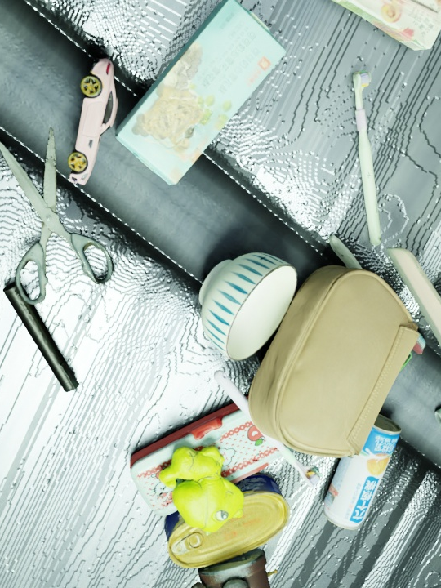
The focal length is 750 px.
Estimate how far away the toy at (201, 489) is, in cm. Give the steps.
Edges: (179, 448), (222, 526)
Actual size across the view ≈ 9.9 cm
Size in pixels = √((222 - 179)² + (526 - 448)²) = 89 px
Distance from the camera = focal length · actual size / size in pixels = 750 · 9.9 / 89 = 83.4 cm
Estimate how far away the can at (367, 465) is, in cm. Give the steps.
Edges: (382, 415), (336, 526)
Actual size across the view ≈ 14.4 cm
Size in pixels = √((382 - 336)² + (526 - 415)²) = 120 px
Distance from the camera = focal length · actual size / size in pixels = 750 · 14.4 / 120 = 90.0 cm
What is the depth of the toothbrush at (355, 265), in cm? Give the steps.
Edges: (330, 235), (423, 351)
Actual size across the view ≈ 17.1 cm
Size in pixels = √((423 - 330)² + (351 - 235)²) = 149 px
Distance from the camera = focal length · actual size / size in pixels = 750 · 17.1 / 149 = 86.1 cm
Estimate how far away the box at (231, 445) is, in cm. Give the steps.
Edges: (139, 493), (257, 429)
Actual size across the view ≈ 15.3 cm
Size in pixels = √((257 - 139)² + (493 - 429)²) = 134 px
Distance from the camera = focal length · actual size / size in pixels = 750 · 15.3 / 134 = 85.6 cm
